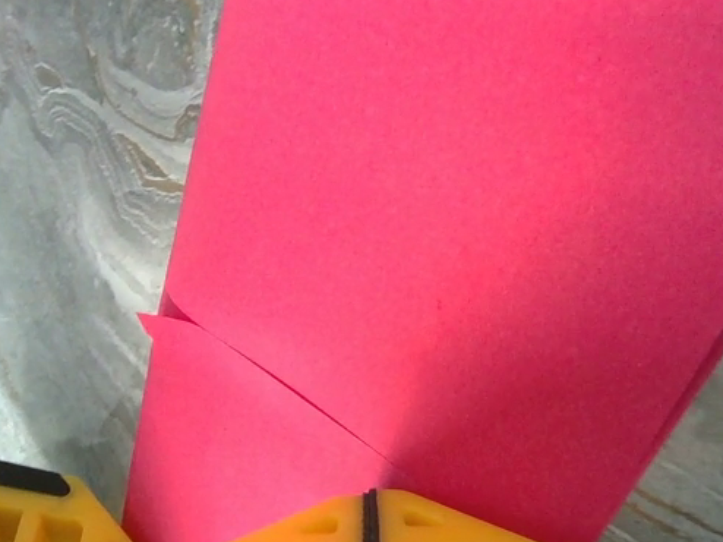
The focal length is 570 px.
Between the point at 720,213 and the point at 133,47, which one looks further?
the point at 133,47

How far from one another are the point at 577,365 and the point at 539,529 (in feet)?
0.079

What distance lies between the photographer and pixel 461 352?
81mm

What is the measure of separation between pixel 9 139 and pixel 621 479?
0.188 metres

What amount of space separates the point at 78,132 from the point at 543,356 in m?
0.131

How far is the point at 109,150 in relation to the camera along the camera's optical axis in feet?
0.458

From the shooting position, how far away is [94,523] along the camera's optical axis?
13.5cm

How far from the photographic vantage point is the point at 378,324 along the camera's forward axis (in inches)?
3.54

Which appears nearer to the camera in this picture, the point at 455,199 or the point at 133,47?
the point at 455,199

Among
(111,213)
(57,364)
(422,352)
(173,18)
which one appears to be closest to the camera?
(422,352)

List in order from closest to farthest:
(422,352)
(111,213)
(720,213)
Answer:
(720,213) < (422,352) < (111,213)

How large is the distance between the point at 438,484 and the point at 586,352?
1.24 inches

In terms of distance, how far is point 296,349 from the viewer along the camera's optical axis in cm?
10.2

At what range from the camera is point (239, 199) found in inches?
4.25

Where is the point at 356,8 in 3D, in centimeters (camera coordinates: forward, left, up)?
(8.7, 0.1, 3.9)

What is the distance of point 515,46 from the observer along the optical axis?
0.073 m

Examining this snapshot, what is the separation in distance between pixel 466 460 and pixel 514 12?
0.061 metres

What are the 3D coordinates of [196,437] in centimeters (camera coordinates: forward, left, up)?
(12.3, 3.6, -3.6)

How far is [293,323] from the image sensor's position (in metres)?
0.102

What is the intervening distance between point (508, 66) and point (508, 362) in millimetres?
38

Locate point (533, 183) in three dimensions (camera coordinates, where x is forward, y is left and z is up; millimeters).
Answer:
(73, -22, 11)

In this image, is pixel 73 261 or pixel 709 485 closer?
pixel 709 485

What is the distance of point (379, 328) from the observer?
3.54 inches
